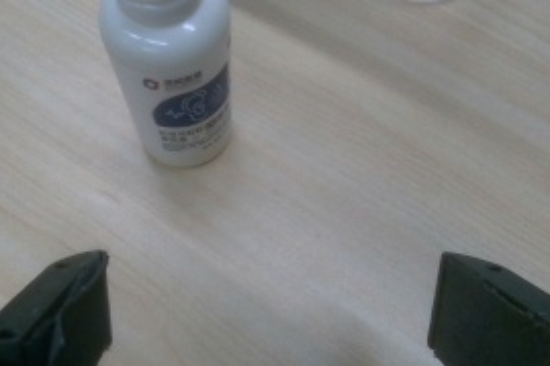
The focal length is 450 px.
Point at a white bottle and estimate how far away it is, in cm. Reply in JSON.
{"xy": [164, 35], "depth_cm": 9.5}
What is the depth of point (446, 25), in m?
0.161
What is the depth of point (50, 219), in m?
0.140
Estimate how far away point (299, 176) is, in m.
0.143
